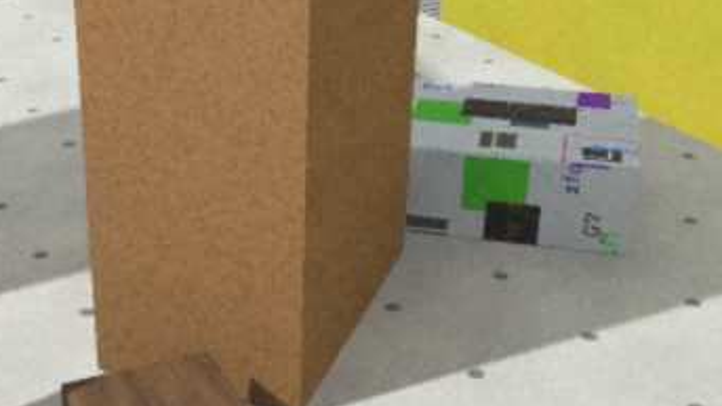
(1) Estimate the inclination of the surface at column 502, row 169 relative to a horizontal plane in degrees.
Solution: 89 deg
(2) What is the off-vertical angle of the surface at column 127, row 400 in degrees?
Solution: 90 deg
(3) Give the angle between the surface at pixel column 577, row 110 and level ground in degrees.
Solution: 0 deg
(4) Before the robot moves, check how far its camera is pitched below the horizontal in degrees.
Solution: 26 deg
